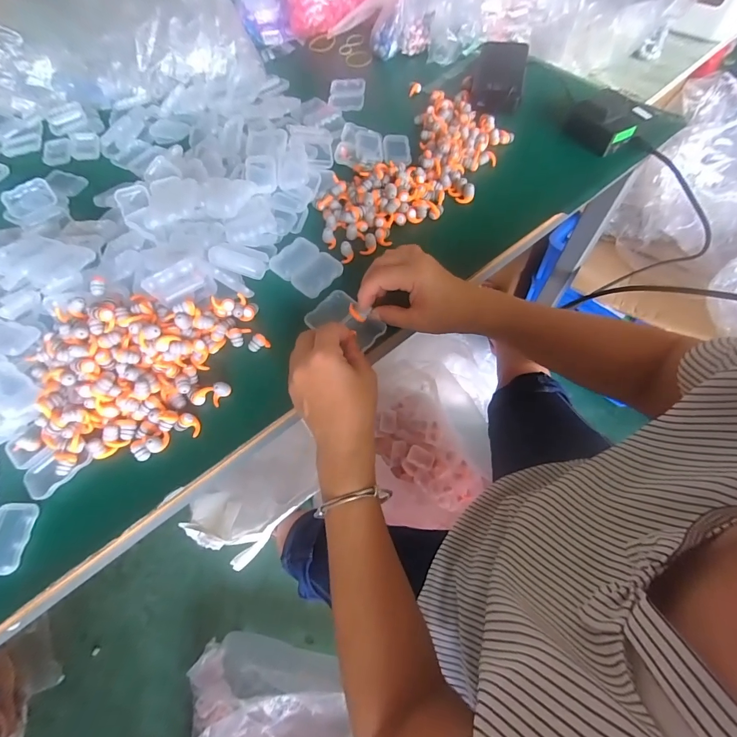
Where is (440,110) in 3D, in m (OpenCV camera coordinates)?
(0.104, -0.372, 0.541)

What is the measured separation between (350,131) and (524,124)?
9.77 inches

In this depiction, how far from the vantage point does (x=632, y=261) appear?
2.717 ft

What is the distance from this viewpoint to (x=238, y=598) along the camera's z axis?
896mm

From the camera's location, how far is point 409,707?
0.229 m

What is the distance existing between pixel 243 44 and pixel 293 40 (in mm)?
138

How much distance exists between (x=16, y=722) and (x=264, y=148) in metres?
1.242

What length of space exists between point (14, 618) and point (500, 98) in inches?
30.88

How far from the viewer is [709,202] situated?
25.54 inches

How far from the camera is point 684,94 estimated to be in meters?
0.761

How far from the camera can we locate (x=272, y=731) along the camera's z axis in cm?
73.7

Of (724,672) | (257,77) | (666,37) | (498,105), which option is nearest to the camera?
(724,672)

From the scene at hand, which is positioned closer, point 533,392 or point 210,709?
point 533,392

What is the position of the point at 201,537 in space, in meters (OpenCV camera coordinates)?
(-0.239, 0.241, 0.537)

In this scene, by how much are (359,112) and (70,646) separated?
1.289 meters

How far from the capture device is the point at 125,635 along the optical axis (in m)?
0.910

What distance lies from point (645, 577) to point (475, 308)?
22.5 cm

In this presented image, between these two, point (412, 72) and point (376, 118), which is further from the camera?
point (412, 72)

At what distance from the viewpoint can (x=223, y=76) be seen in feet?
2.010

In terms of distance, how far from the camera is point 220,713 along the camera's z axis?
2.538 ft

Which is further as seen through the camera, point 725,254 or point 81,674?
point 81,674

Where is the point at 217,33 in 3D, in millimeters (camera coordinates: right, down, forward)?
(-246, -547, 613)

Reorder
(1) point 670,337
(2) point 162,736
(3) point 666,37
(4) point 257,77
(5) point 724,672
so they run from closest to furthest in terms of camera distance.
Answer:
(5) point 724,672
(1) point 670,337
(4) point 257,77
(3) point 666,37
(2) point 162,736
